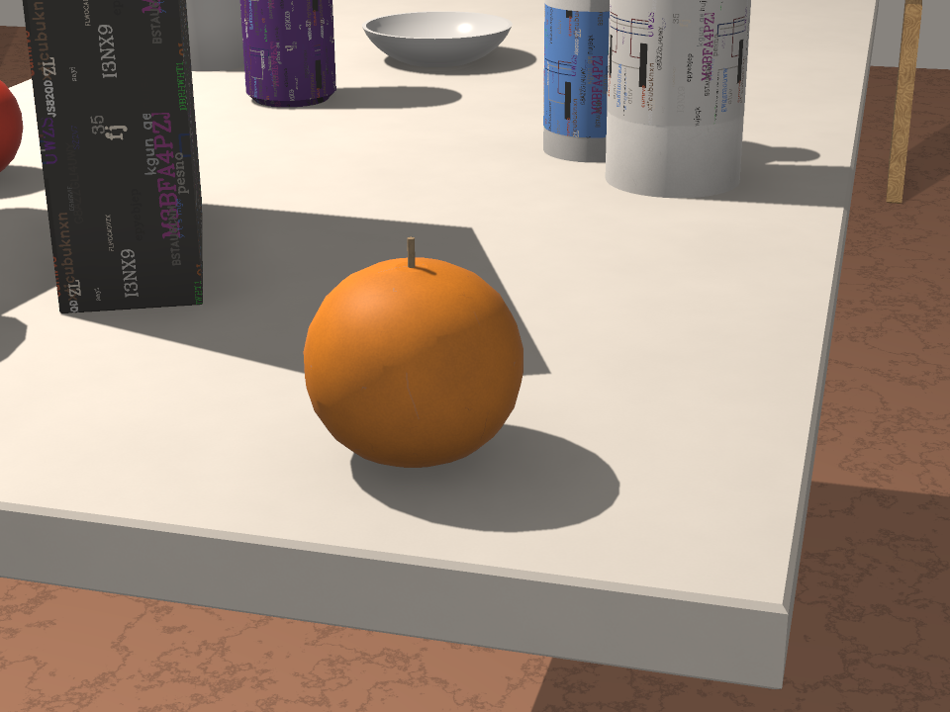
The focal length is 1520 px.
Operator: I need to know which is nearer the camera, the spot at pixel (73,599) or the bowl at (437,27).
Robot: the bowl at (437,27)
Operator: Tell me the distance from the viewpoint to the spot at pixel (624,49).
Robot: 32.1 in
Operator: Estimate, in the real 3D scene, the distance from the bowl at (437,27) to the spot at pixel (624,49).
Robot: 16.6 in
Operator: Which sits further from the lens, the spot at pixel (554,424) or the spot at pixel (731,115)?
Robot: the spot at pixel (731,115)
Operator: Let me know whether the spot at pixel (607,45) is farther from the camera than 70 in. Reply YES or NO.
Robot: NO
